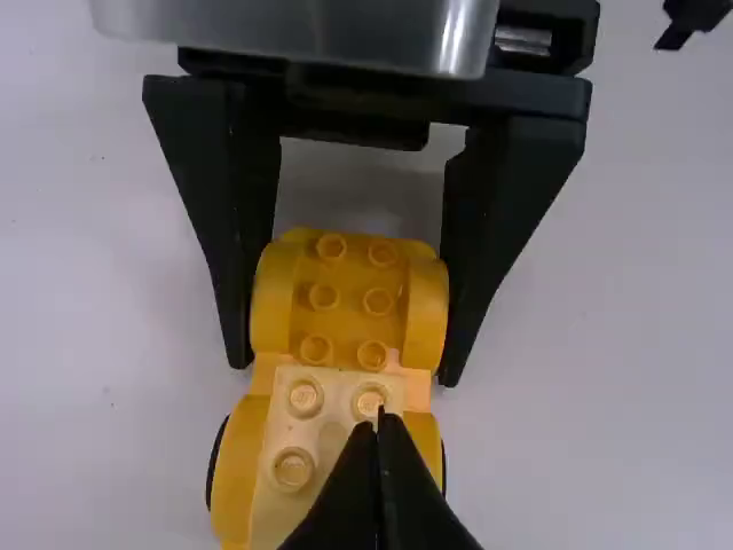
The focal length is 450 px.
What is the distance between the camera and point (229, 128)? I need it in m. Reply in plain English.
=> In this image, the depth of point (229, 128) is roughly 0.096 m.
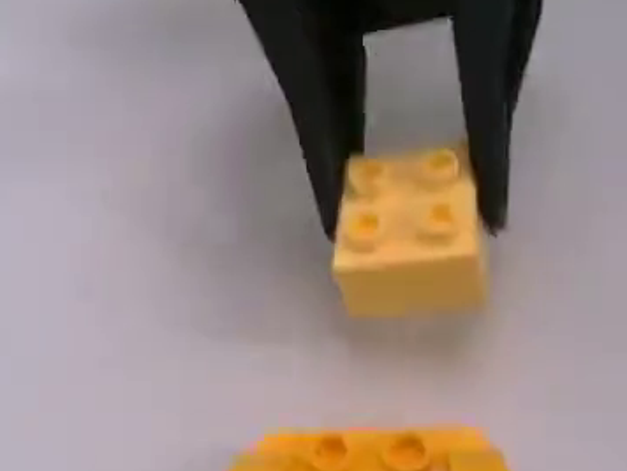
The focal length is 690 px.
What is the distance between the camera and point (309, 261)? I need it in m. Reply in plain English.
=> In this image, the depth of point (309, 261) is roughly 0.210 m.
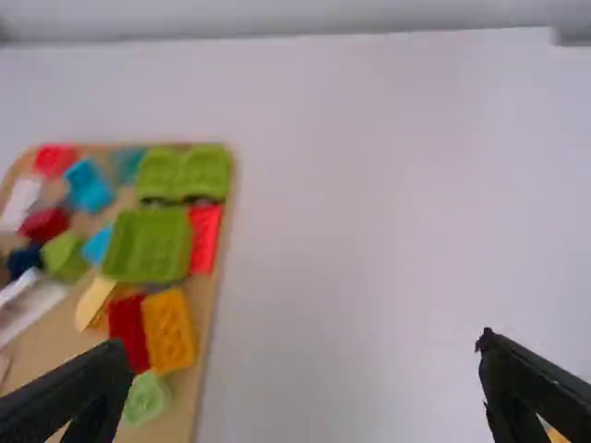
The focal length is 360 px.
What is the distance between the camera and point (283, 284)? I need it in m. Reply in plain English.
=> In this image, the depth of point (283, 284) is roughly 0.320 m.
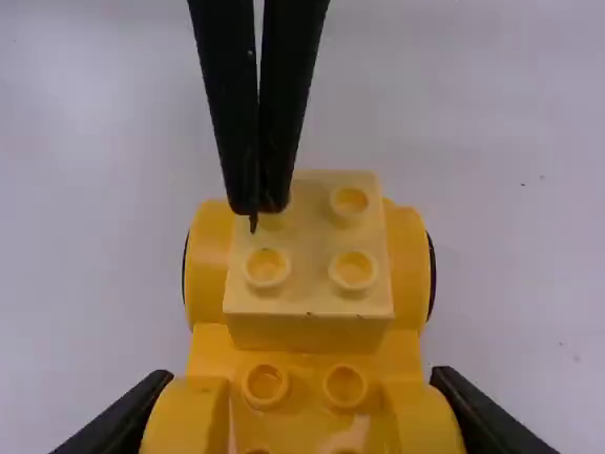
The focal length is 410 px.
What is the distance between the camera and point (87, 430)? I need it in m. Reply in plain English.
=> In this image, the depth of point (87, 430) is roughly 0.065 m.
